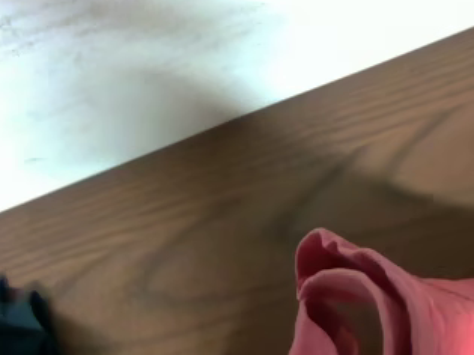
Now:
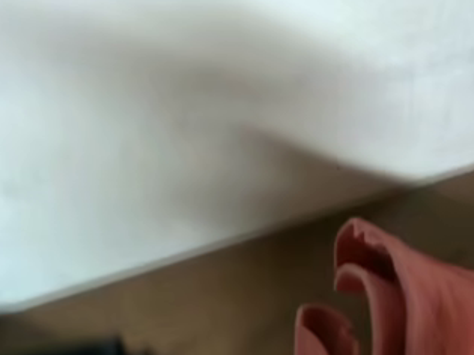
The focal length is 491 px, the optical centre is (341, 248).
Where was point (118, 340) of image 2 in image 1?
[1, 280]
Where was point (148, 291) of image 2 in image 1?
[28, 224]
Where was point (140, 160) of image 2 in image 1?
out of view
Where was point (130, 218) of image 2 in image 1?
out of view
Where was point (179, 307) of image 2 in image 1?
[65, 238]
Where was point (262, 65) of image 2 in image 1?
out of view
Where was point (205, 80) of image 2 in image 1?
out of view
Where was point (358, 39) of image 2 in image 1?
out of view
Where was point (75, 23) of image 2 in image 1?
out of view
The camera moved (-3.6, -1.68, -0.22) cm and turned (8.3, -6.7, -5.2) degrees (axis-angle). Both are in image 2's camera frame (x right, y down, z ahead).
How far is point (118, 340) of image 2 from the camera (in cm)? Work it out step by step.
In image 1: (1, 280)
Lens distortion: too large to triangulate
Depth ≈ 37.5 cm
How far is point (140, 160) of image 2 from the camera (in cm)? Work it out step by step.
In image 1: out of view, so can't triangulate
Depth ≈ 28.7 cm
